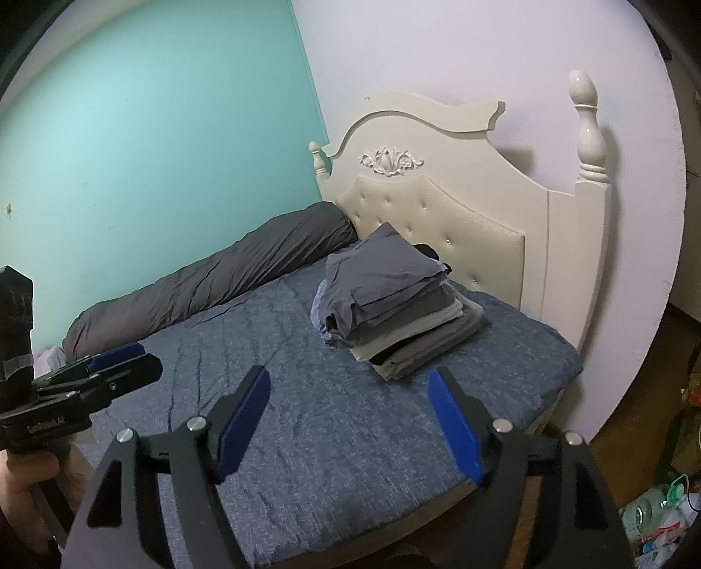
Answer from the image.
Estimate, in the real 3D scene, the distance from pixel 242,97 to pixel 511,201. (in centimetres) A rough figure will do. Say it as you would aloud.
one hundred forty-five centimetres

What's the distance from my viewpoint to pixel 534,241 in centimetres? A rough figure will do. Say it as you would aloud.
fifty centimetres

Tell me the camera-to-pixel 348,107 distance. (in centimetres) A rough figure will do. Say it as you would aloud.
one hundred six centimetres

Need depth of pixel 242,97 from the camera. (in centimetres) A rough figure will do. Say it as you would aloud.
one hundred ten centimetres

